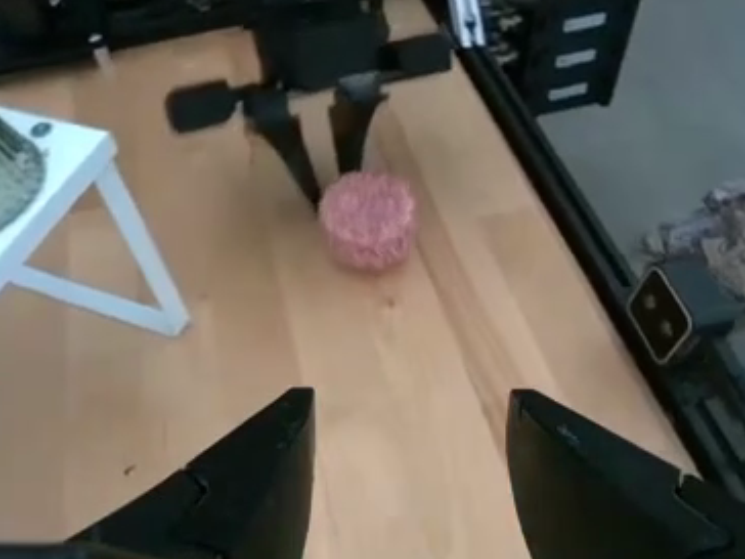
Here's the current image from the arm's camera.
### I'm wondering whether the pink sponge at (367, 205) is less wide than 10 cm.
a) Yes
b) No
a) Yes

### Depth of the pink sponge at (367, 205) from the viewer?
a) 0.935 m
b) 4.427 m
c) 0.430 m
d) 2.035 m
c) 0.430 m

